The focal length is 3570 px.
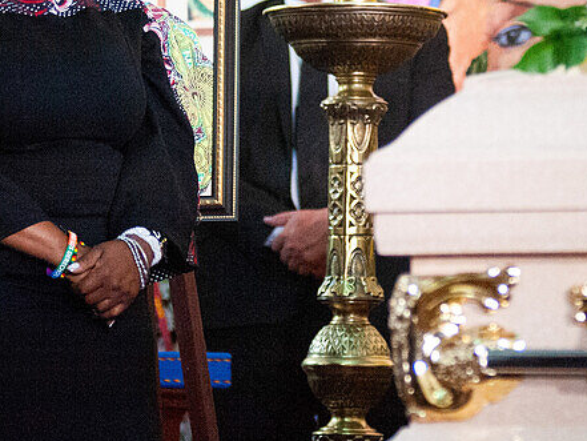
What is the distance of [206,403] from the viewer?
6.65 metres

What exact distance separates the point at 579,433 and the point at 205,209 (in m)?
4.03

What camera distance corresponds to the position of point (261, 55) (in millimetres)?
8151

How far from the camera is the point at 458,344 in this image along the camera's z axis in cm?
301

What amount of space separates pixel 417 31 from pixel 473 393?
2412 mm

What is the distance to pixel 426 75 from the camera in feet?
25.4

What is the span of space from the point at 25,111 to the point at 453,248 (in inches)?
91.2

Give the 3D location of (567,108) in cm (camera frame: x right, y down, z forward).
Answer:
(24, -10, 308)

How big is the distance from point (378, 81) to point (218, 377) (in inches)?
30.4

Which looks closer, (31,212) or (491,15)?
(31,212)

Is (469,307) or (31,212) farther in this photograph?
(31,212)

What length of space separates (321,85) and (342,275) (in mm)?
2592

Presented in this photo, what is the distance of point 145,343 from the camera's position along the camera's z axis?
5.48 m

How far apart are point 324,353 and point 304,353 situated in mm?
2537

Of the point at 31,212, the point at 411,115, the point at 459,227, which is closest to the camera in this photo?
the point at 459,227

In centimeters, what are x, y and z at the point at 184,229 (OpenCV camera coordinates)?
(-17, 1, 552)

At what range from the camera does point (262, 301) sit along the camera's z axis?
26.1 ft

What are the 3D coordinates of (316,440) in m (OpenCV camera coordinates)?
(0.03, 0.33, 5.45)

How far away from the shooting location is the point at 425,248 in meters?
3.02

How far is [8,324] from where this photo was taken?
515 cm

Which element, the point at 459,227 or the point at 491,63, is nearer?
the point at 459,227

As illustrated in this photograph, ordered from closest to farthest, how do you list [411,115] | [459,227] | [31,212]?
[459,227], [31,212], [411,115]

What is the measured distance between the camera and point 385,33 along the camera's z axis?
532 centimetres
